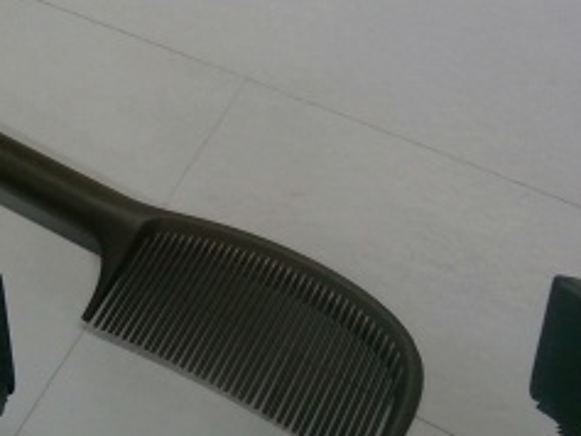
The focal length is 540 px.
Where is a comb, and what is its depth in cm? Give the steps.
Position in the image: (241, 302)
Opposite edges: (109, 333), (175, 213)
Size in the image = √((175 - 109)² + (333 - 213)²) = 137 px
Physical size ≈ 4.6 cm
Depth = focal length · physical size / size in the image = 540 · 4.6 / 137 = 18.1 cm
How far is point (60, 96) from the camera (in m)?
0.22
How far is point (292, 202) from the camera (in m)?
0.20
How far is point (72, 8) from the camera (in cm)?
23.9
